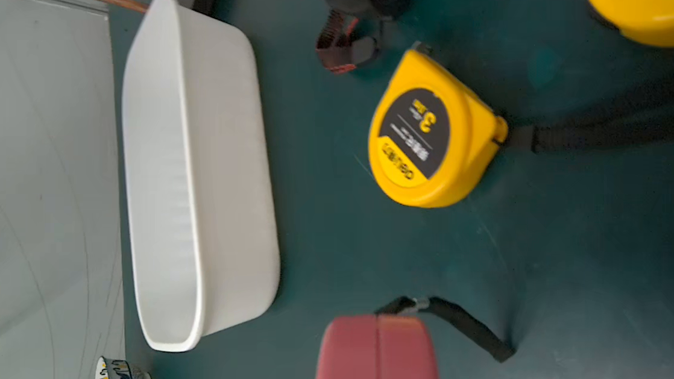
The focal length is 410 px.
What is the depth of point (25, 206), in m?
0.648
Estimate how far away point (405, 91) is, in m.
0.179
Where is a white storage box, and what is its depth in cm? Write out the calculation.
Pixel: (202, 225)
Edges: (182, 7), (212, 332)
Apparent span = √((212 − 182)² + (332 − 7)²) = 326 px
Real span ≈ 20.8 cm
Depth = focal length × real span / apparent span = 410 × 20.8 / 326 = 26.2 cm
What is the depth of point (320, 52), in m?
0.236
